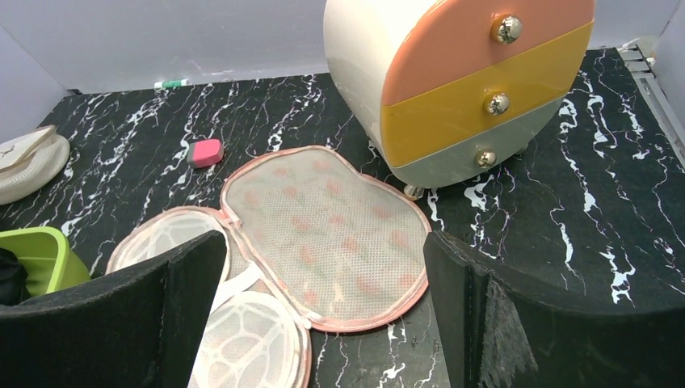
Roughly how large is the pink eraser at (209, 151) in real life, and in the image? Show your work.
Actual size ≈ 5.8 cm
Edge pixels: (187, 157), (223, 148)
Size in the image = √((223 − 187)² + (157 − 148)²) = 37 px
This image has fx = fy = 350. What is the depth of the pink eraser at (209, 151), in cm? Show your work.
Depth = focal length × actual size / size in the image = 350 × 5.8 / 37 = 54.9 cm
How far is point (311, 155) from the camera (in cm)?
51.9
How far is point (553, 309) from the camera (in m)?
0.064
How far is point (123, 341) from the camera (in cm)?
7.7
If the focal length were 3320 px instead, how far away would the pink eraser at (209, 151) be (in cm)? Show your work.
Depth = focal length × actual size / size in the image = 3320 × 5.8 / 37 = 520.4 cm
